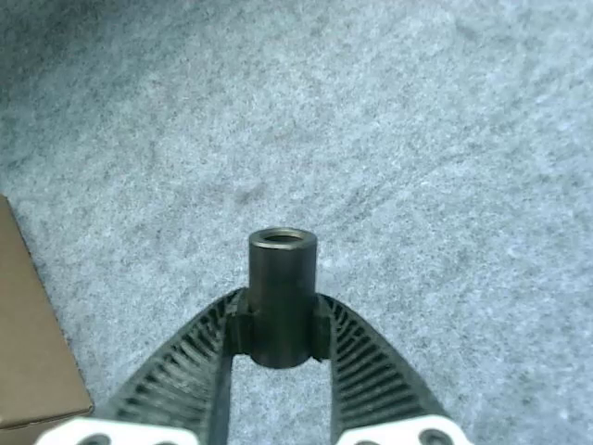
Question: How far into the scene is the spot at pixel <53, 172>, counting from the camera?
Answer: It's about 0.250 metres away.

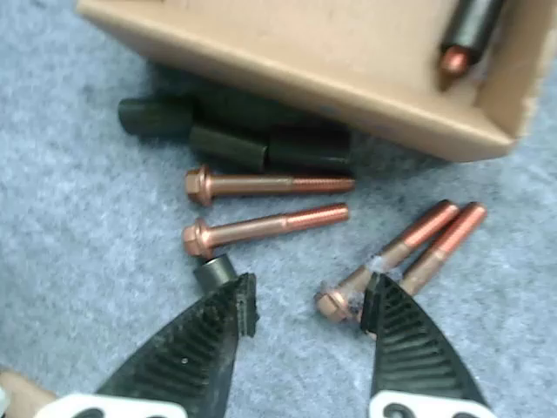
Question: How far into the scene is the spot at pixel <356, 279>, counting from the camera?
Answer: It's about 0.171 metres away.

